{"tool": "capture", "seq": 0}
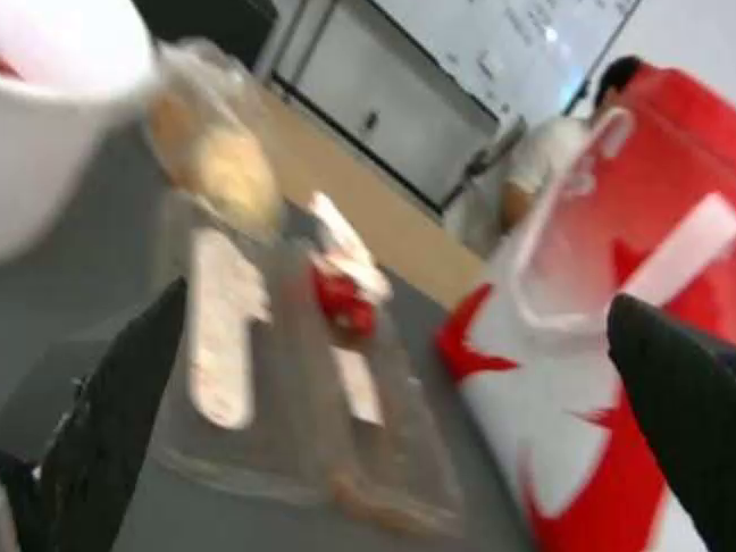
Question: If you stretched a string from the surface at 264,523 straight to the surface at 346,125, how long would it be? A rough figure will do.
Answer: about 315 cm

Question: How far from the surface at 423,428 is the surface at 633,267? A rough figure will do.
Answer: about 18 cm

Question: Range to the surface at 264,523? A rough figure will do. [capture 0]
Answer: about 29 cm

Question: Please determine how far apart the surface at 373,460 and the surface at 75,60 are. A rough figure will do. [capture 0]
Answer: about 27 cm

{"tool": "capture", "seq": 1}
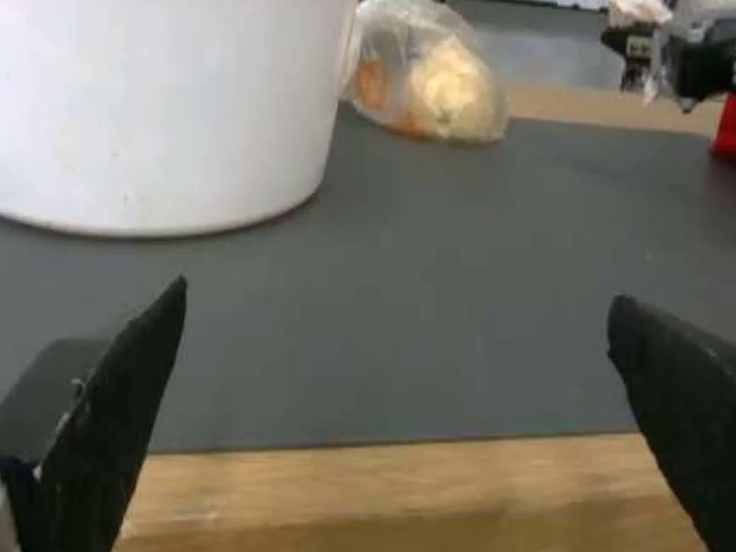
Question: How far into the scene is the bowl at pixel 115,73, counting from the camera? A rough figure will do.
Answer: about 20 cm

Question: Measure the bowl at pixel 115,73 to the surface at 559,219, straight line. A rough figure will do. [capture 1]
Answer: about 24 cm

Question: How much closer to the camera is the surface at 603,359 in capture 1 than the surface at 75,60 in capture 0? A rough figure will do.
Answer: 12 cm

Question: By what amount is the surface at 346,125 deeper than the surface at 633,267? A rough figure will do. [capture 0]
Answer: about 295 cm

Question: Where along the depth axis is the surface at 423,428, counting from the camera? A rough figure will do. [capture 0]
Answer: about 45 cm

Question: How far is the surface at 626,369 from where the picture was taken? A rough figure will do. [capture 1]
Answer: about 12 cm

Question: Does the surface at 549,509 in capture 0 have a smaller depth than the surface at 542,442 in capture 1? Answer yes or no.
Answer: no

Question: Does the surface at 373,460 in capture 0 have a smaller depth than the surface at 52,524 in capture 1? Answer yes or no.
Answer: no

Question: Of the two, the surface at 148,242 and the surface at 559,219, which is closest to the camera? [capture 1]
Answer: the surface at 148,242

